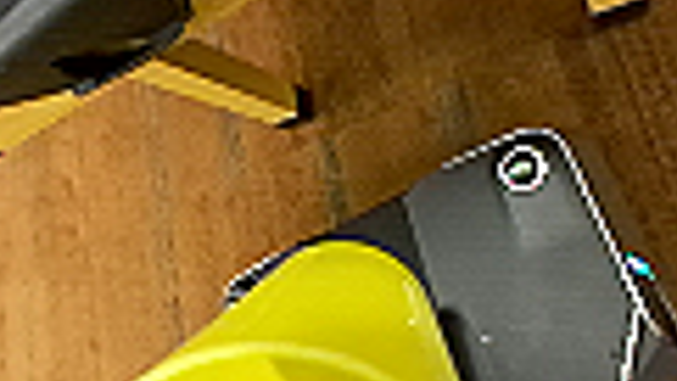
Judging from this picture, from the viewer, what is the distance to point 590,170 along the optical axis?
619 mm

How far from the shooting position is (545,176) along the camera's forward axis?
1.968 ft

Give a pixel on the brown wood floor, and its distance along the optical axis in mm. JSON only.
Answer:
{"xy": [103, 221], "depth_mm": 1732}

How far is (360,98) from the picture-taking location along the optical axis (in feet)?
3.706

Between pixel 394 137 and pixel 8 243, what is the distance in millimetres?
1867

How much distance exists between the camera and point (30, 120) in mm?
599

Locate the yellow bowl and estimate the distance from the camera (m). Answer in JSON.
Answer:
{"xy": [299, 372], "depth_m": 0.160}

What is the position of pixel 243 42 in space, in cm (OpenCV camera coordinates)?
(-25.4, -39.9, 138.2)

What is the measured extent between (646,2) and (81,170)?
176.2 cm

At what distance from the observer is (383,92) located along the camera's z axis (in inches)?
43.19

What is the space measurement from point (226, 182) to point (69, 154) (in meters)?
0.867

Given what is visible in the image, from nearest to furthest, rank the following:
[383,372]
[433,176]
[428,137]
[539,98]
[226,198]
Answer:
1. [383,372]
2. [433,176]
3. [539,98]
4. [428,137]
5. [226,198]

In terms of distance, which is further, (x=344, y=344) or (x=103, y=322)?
(x=103, y=322)

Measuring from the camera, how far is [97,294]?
1721 millimetres

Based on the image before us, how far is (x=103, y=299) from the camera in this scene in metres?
1.701

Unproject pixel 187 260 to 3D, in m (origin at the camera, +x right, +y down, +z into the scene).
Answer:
(-0.427, 0.199, 1.453)

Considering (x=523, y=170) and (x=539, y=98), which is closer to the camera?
(x=523, y=170)

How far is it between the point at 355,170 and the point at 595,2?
1.842 feet

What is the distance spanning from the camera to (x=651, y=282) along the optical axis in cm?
57.2
